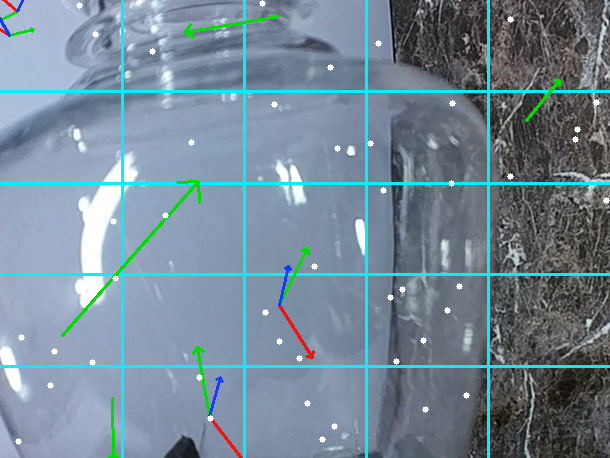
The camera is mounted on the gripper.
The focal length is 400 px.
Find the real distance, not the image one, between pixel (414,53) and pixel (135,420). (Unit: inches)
22.1in
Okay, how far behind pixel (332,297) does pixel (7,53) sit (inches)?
6.3in
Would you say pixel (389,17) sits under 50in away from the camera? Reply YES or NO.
YES
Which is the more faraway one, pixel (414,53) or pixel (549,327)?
Pixel (414,53)
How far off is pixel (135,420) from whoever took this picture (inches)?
9.8in
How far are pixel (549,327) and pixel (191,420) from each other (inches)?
13.0in
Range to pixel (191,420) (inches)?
10.0in
